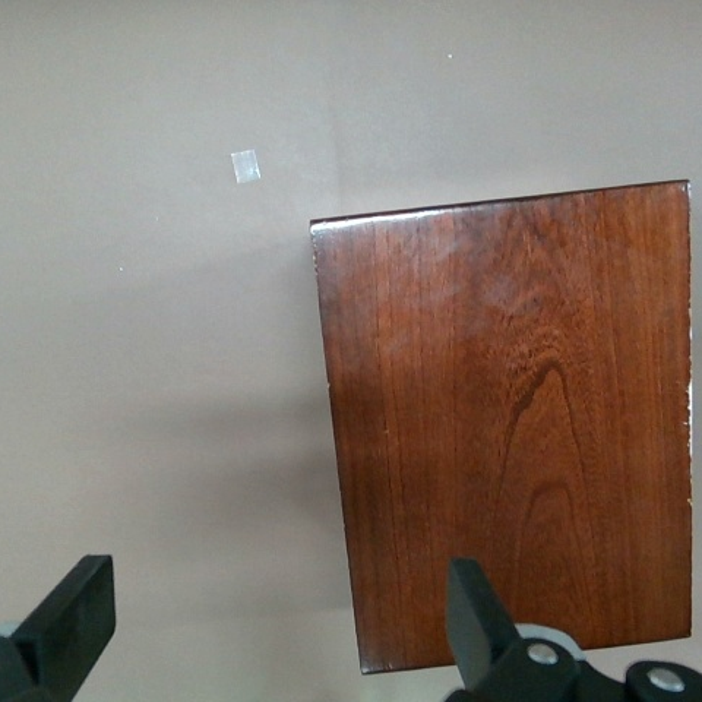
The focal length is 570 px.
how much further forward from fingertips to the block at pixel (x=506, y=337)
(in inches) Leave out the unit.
9.1
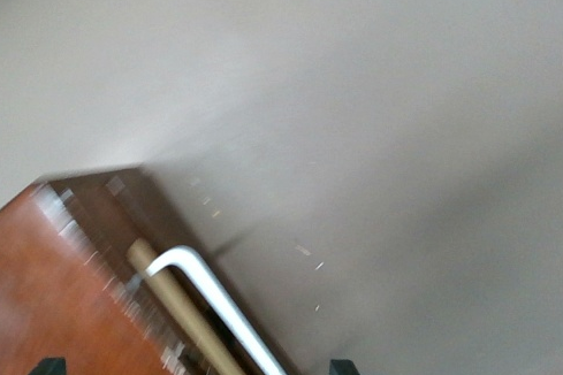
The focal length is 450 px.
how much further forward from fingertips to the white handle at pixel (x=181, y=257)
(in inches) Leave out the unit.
6.8
